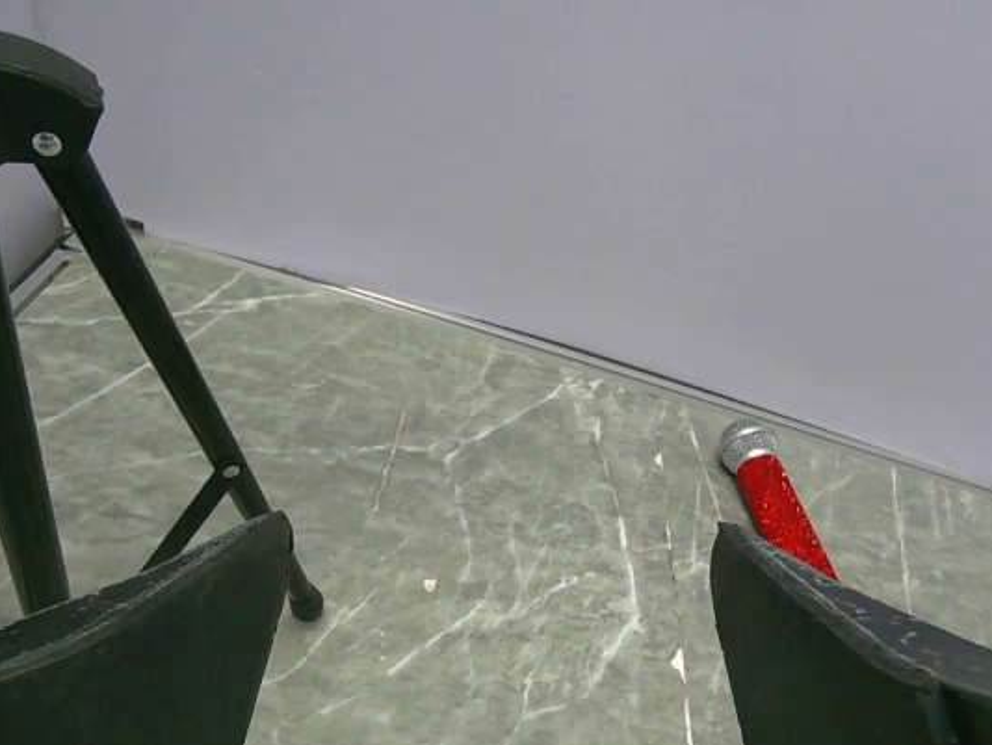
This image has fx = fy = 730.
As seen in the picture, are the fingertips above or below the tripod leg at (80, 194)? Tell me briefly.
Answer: In the picture, the fingertips are below the tripod leg at (80, 194).
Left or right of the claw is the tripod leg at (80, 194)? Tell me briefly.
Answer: I'd say left.
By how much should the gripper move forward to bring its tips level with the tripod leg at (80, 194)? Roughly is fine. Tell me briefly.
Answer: 9 cm.
